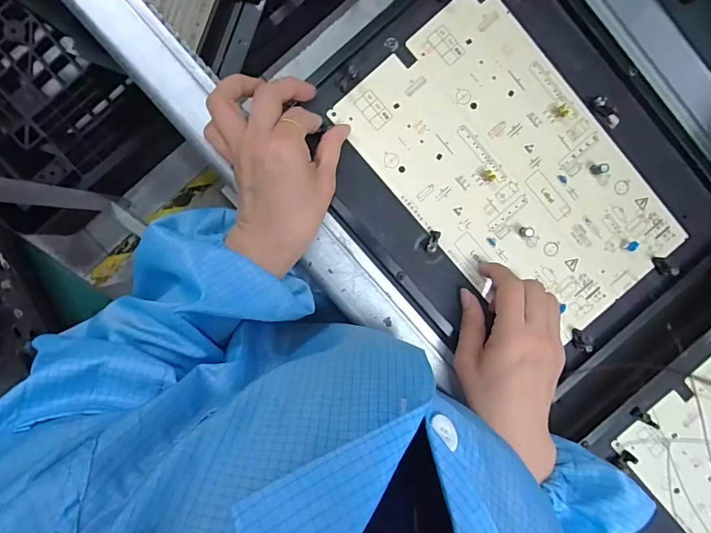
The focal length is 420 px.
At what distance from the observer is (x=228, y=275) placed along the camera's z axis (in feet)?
0.965

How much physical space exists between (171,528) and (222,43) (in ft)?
3.000

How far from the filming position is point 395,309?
36.6 centimetres

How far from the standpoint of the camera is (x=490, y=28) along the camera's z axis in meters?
0.349

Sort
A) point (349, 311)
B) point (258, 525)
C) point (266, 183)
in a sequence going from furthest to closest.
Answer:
point (349, 311) → point (266, 183) → point (258, 525)

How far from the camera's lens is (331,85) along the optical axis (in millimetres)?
352

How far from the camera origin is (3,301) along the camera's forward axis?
1.478 ft

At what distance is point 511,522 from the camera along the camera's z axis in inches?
9.00

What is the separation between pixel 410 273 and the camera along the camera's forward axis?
1.202 ft

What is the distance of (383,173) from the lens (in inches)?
14.21

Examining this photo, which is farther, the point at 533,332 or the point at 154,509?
the point at 533,332

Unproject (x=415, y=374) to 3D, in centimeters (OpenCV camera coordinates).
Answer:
(3.8, 6.8, 26.4)

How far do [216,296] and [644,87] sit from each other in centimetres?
38.7

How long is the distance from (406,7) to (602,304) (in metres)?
0.307

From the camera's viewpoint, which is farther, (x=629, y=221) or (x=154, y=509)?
(x=629, y=221)

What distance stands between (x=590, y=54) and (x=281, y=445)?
385 millimetres

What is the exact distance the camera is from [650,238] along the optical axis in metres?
0.371

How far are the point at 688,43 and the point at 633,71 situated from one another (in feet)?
0.197

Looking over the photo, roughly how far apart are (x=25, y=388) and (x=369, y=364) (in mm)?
224

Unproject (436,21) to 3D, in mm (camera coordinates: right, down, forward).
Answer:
(68, -206, 348)

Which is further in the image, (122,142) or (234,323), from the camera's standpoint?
(122,142)

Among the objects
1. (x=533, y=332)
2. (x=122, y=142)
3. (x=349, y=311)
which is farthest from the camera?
(x=122, y=142)

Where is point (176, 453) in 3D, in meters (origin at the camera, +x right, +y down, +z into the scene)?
(-0.084, 0.088, 0.198)
